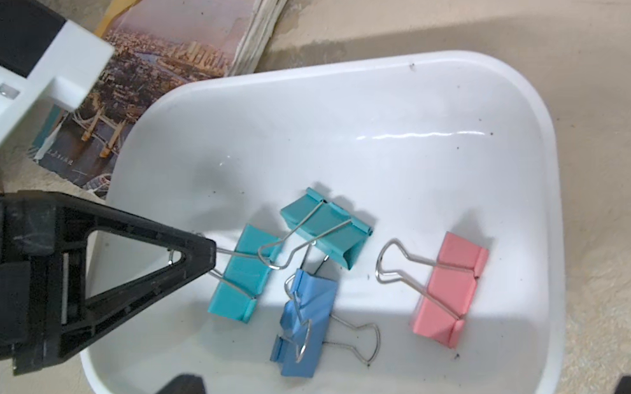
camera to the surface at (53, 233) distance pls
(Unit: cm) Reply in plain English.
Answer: About 21 cm from the camera.
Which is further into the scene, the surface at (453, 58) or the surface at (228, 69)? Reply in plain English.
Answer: The surface at (228, 69) is the more distant one.
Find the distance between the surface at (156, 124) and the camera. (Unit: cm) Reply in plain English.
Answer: Roughly 28 cm.
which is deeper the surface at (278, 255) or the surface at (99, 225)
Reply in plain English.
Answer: It's the surface at (278, 255).
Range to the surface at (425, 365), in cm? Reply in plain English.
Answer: Estimated at 23 cm.
